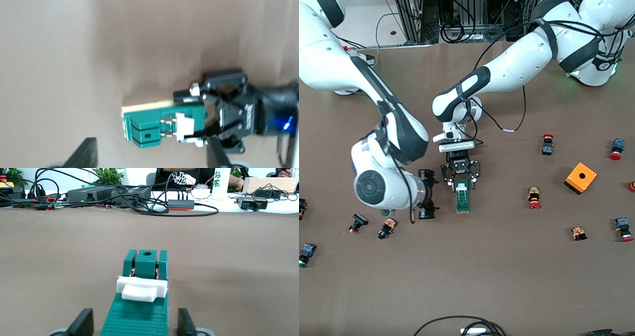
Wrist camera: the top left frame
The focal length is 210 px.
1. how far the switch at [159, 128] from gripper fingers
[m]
0.124 meters.
